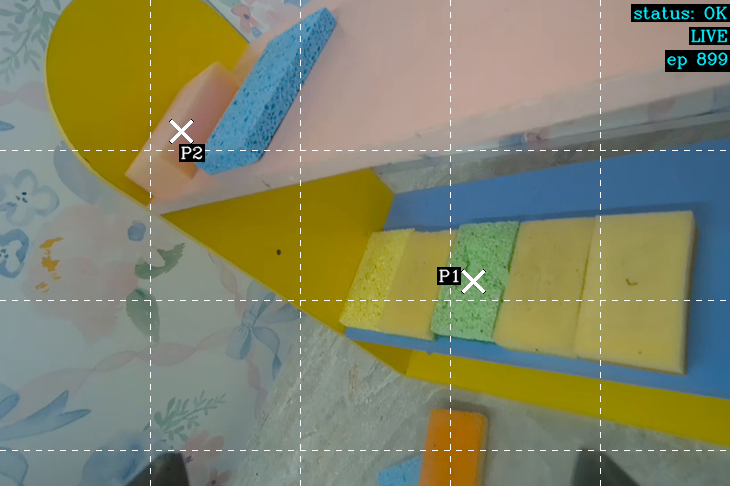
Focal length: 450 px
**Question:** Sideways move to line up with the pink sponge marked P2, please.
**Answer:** 15.1 cm left

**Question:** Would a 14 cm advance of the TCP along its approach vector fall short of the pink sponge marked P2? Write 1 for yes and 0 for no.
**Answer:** 1

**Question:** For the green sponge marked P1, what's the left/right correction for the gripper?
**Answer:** 9.6 cm right

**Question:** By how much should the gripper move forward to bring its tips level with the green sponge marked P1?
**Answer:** about 30.6 cm

